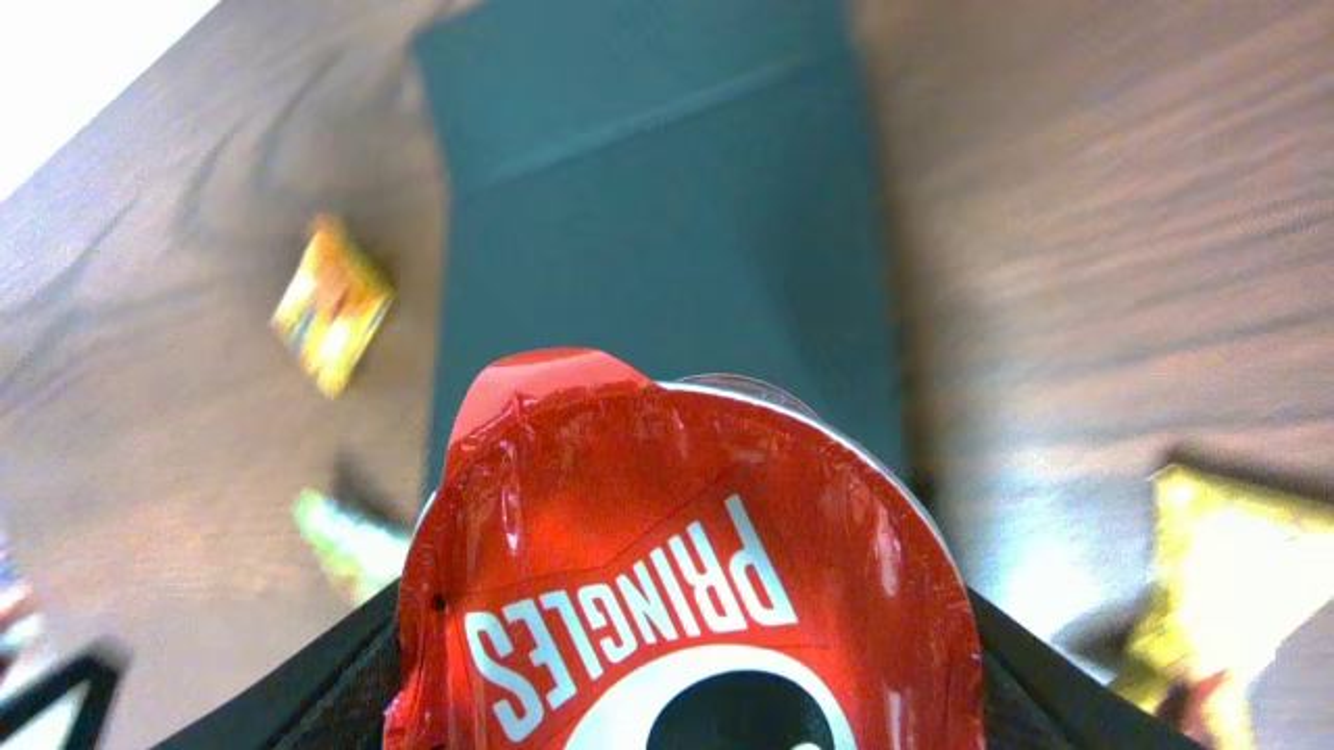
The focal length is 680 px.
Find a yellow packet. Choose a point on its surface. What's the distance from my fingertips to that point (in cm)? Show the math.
Where the fingertips would meet: pixel (659, 620), depth ≈ 9.5 cm
Yellow packet: pixel (340, 292), depth ≈ 34.8 cm
Forward = object depth − fingertip depth = 34.8 − 9.5 = 25.3 cm
Right of the fingertips ≈ -16.5 cm
Down from the fingertips ≈ -7.6 cm
Total distance = √(forward² + right² + down²) = √(25.3² + (-16.5)² + (-7.6)²) = 31.1 cm
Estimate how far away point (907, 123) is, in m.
0.238
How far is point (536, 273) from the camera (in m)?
0.290
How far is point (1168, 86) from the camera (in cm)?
20.4
